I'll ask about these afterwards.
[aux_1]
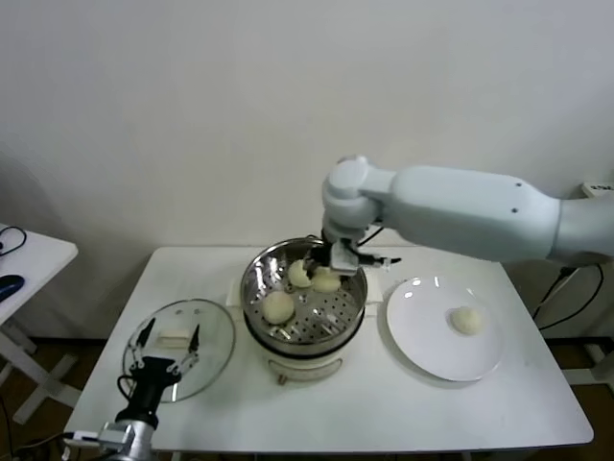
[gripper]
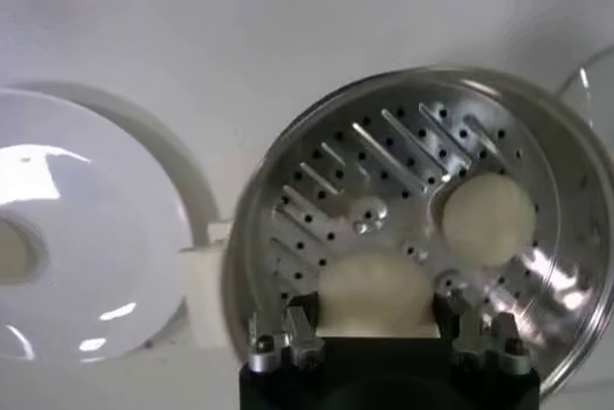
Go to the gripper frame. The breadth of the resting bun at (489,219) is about 7.3 cm.
